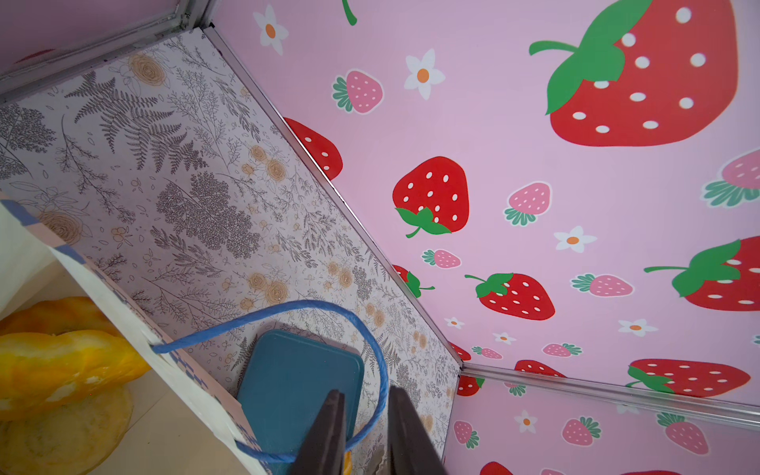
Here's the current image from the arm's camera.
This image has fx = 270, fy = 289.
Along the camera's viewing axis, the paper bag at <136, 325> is 5.5 inches out.
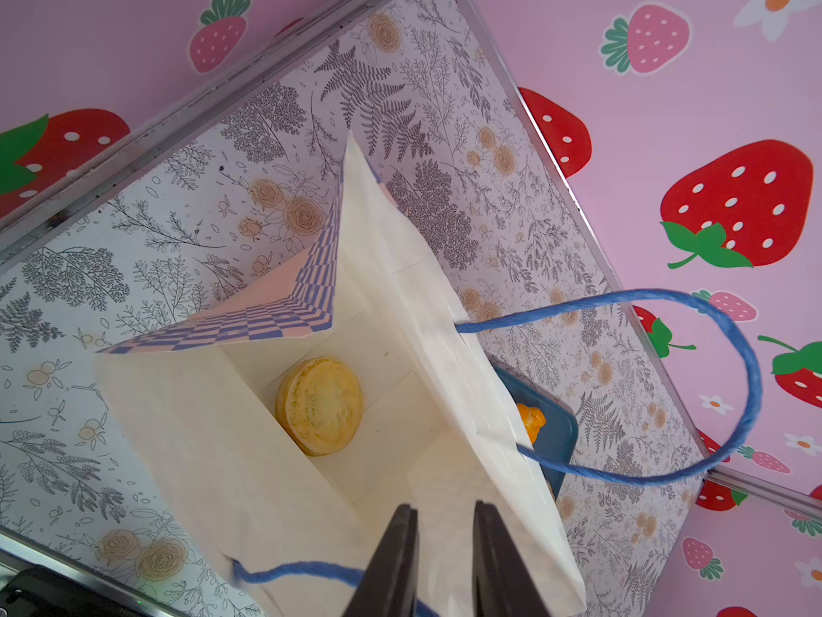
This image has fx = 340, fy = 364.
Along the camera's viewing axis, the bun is 13.5 inches out.
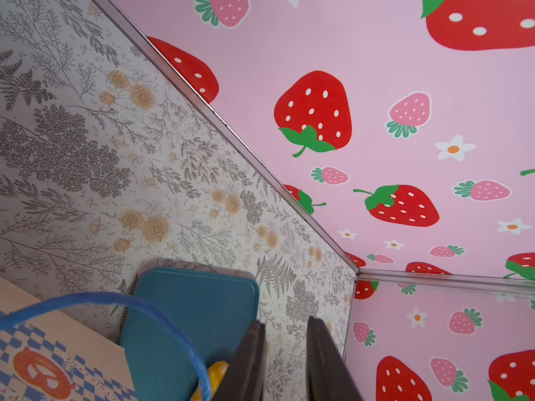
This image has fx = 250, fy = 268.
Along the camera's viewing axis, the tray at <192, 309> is 17.6 inches out.
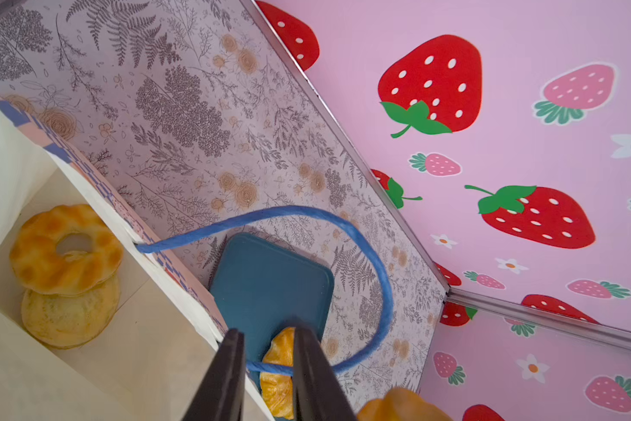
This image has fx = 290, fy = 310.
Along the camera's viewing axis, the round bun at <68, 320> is 11.7 inches out.
